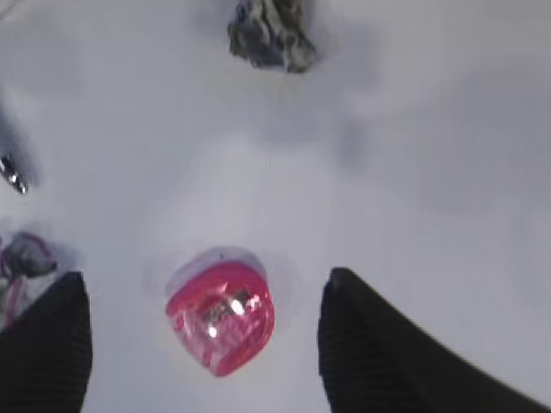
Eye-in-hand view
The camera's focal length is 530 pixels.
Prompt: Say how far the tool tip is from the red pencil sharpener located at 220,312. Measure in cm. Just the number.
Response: 9

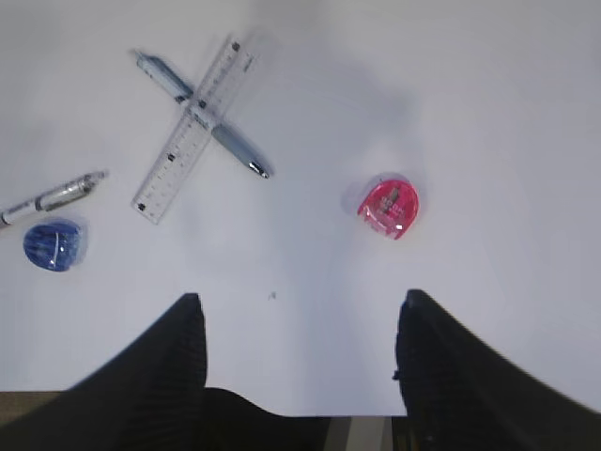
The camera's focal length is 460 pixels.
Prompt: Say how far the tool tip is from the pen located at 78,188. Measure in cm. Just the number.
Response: 31

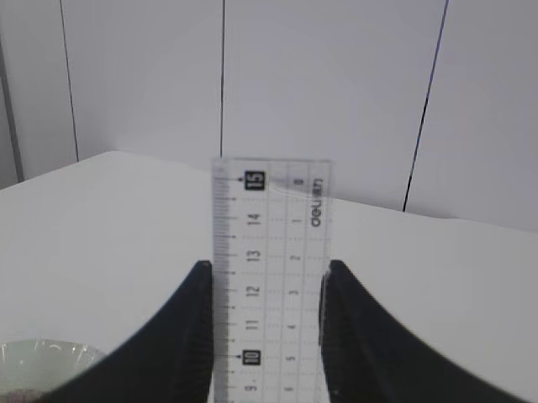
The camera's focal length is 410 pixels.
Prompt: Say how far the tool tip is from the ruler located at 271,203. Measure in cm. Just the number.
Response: 2

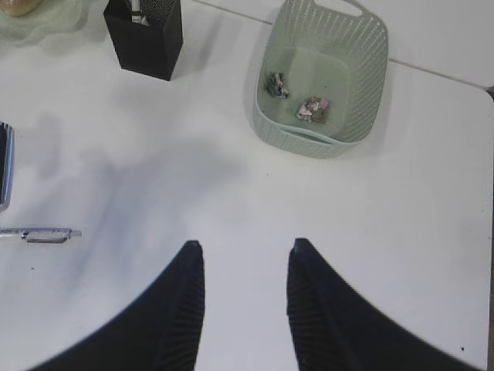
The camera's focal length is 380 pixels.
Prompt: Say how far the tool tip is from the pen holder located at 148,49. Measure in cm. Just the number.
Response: 43

